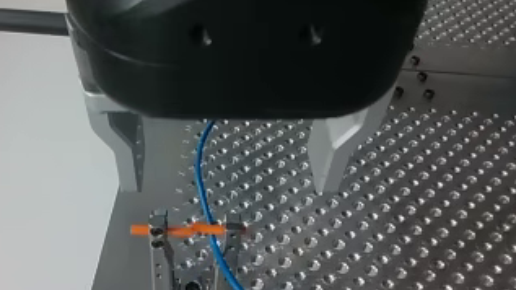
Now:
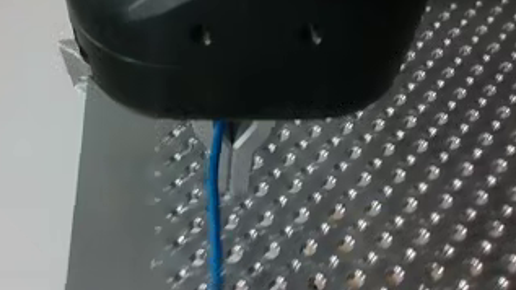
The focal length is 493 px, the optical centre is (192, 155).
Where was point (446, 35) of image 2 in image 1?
[424, 130]
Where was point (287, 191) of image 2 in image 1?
[276, 221]
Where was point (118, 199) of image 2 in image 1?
[147, 204]
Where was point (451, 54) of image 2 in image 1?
[424, 145]
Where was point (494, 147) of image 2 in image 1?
[441, 218]
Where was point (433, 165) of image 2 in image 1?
[391, 223]
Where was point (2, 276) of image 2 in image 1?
[48, 247]
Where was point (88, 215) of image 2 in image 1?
[123, 211]
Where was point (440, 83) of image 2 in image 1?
[410, 165]
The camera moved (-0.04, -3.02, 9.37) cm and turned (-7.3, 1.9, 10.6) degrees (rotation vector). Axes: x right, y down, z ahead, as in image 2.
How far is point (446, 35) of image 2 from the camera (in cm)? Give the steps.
In image 1: (424, 130)
Lens distortion: small
With the camera's turn undone = (424, 130) rotated by (7.3, -1.9, -10.6) degrees = (394, 26)
Disparity in x = 394 - 446 = -52 px
Pixels from centre = 394 - 192 = 202 px
Depth = (focal length × move right - pixels from centre × move ahead) / disparity = (493 × (-0.04) - 202 × 9.37) / (-52) = (-19.72 - 1892.74) / (-52) = -1912.46 / (-52) = 36.8 cm
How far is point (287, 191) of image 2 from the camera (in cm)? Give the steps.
In image 1: (276, 221)
Lens distortion: small
With the camera's turn undone = (276, 221) rotated by (7.3, -1.9, -10.6) degrees = (264, 143)
Disparity in y = 143 - 191 = -48 px
Pixels from centre = 143 - 155 = -12 px
Depth = (focal length × move down - pixels from centre × move ahead) / disparity = (493 × (-3.02) - (-12) × 9.37) / (-48) = (-1488.86 - (-112.44)) / (-48) = -1376.42 / (-48) = 28.7 cm
